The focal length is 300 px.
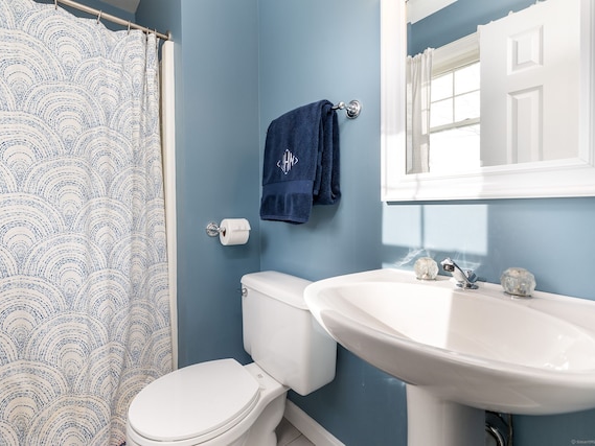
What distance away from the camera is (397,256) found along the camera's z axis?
99 cm

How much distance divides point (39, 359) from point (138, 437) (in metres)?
0.64

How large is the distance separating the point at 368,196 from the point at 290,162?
357 mm

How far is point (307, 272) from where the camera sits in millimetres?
1339

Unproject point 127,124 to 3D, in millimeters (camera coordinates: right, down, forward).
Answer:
(-774, -446, 1360)

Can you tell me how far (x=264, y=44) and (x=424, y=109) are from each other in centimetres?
104

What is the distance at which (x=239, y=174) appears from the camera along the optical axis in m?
1.56

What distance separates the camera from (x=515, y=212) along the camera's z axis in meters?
0.73

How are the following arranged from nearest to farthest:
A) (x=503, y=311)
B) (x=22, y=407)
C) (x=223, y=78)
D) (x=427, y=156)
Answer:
(x=503, y=311)
(x=427, y=156)
(x=22, y=407)
(x=223, y=78)

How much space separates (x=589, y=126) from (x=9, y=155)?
173 centimetres

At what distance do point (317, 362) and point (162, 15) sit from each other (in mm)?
1798

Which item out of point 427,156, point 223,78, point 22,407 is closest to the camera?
point 427,156

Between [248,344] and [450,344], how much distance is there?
2.91 feet

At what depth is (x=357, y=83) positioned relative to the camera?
111 centimetres

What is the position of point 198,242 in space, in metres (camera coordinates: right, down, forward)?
(-0.47, 0.09, 1.43)

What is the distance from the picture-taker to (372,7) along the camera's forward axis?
1.05 metres

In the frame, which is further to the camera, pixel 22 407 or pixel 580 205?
pixel 22 407

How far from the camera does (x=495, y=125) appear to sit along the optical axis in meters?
0.78

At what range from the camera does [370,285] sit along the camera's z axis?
82 cm

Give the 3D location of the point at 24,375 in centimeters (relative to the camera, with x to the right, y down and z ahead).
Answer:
(-104, 58, 113)

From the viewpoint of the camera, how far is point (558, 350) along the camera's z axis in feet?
1.73

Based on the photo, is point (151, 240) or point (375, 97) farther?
point (151, 240)
